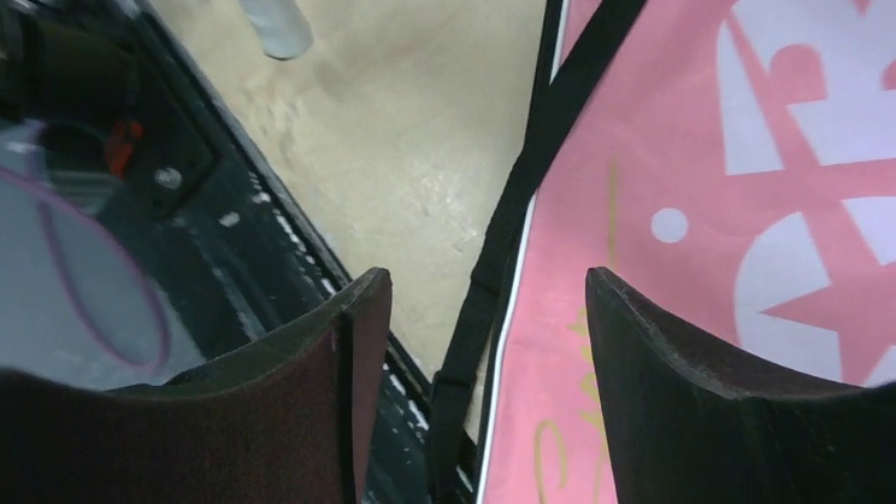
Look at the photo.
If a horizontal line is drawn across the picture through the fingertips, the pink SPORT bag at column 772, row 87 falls above it.
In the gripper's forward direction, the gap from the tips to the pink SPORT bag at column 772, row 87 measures 10.0 cm.
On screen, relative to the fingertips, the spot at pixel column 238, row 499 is lower.
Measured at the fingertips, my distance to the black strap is 12.9 cm.
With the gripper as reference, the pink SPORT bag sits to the right.
